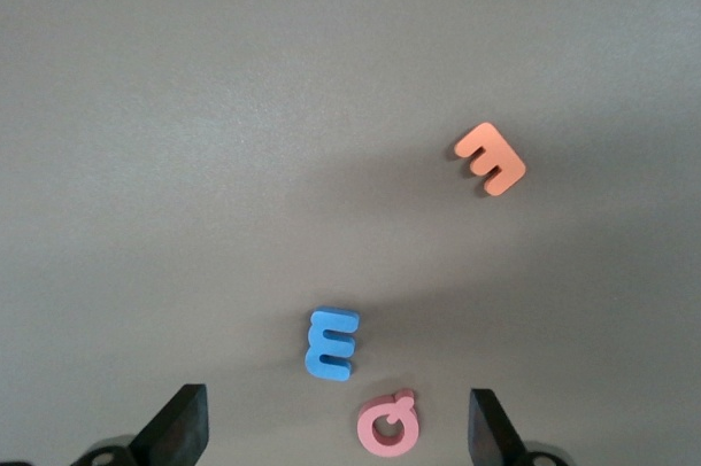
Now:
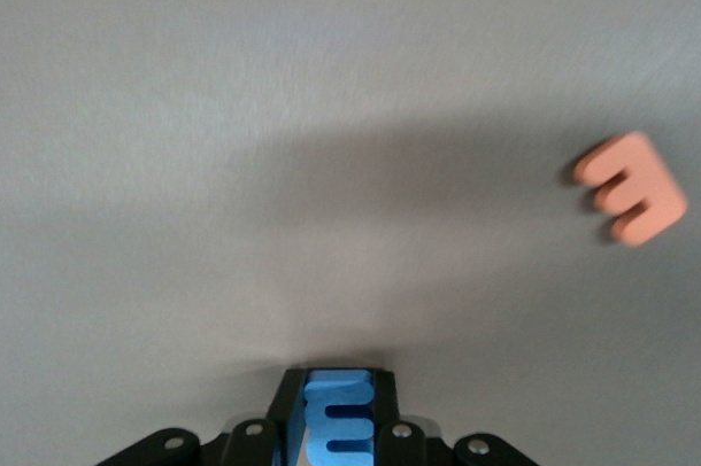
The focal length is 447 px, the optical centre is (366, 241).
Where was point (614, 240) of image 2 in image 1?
[486, 193]
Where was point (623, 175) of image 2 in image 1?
[481, 150]
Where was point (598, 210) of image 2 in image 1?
[473, 175]
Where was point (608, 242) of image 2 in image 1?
[483, 195]
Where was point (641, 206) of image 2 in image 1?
[497, 169]
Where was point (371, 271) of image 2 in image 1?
[330, 228]
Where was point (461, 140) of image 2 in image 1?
[379, 138]
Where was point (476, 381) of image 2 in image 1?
[408, 298]
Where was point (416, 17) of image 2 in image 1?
[343, 63]
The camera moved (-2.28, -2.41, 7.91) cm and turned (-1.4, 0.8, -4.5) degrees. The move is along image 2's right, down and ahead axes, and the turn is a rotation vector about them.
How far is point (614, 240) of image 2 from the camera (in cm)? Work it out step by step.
Same point in image 1: (486, 193)
Lens distortion: small
With the camera's turn undone = (486, 193) rotated by (1.4, -0.8, 4.5) degrees = (483, 191)
Shift in x = 483 - 614 = -131 px
Pixels from centre = 483 - 366 = 117 px
Depth = (focal length * move right - pixels from centre * move ahead) / shift = (447 * (-2.28) - 117 * 7.91) / (-131) = (-1019.16 - 925.47) / (-131) = -1944.63 / (-131) = 14.8 cm
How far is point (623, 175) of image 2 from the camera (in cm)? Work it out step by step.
Same point in image 1: (481, 150)
Lens distortion: small
With the camera's turn undone = (481, 150) rotated by (1.4, -0.8, 4.5) degrees = (482, 148)
Shift in x = 482 - 623 = -141 px
Pixels from centre = 482 - 366 = 116 px
Depth = (focal length * move right - pixels from centre * move ahead) / shift = (447 * (-2.28) - 116 * 7.91) / (-141) = (-1019.16 - 917.56) / (-141) = -1936.72 / (-141) = 13.7 cm
